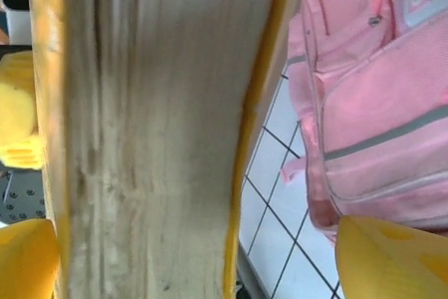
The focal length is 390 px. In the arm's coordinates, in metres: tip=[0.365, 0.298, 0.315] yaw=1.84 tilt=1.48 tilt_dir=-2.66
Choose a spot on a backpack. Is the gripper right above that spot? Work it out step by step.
Backpack: at (405, 78)
Spot straight below the gripper: (194, 237)
Error right in the image ≈ -0.043 m, ignoring height (the point only appears right of the landing spot because of the viewpoint)
Error up in the image ≈ 0.230 m
Image right, in the arm's axes = (cos(yaw), sin(yaw)) = (cos(1.84), sin(1.84)) = (-0.266, 0.964)
Image up, in the arm's axes = (-sin(yaw), cos(yaw)) = (-0.964, -0.266)
Move = error right × image right + error up × image up = -0.043 × (-0.266, 0.964) + 0.230 × (-0.964, -0.266) = (-0.210, -0.103) m
Target = tip + move = (0.365, 0.298) + (-0.210, -0.103) = (0.155, 0.195) m
Length of the move = √((-0.210)² + (-0.103)²) = 0.234 m
Lined up (within 0.02 m)? 0.234 ≥ 0.02, so no
